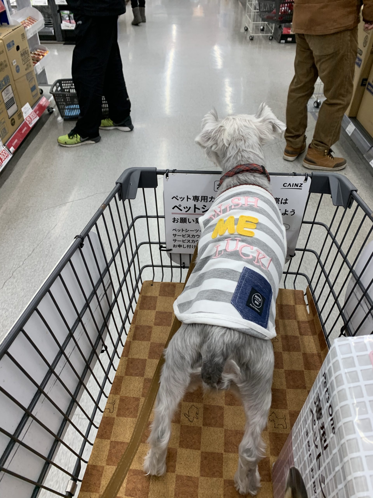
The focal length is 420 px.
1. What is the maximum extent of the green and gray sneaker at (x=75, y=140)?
1.0 feet
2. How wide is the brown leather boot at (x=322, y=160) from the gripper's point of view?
0.4 feet
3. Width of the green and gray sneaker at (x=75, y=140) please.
0.3 feet
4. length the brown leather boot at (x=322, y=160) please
0.8 feet
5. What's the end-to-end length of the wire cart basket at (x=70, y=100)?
1.5 feet
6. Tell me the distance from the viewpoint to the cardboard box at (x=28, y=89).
9.3 feet
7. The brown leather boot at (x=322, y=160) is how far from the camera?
8.6 feet
